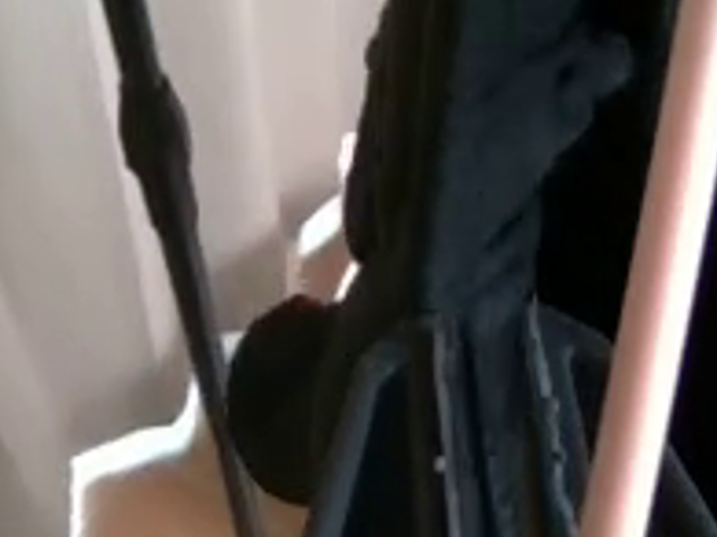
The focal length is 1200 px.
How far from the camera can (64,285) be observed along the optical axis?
964mm

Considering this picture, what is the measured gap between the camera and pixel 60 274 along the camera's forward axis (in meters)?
0.953

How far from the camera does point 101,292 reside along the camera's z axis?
0.999 meters

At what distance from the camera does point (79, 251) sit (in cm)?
95.6

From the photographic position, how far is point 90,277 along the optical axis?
0.983m

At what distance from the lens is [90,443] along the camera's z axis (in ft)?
3.602

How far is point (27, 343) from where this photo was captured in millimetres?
964
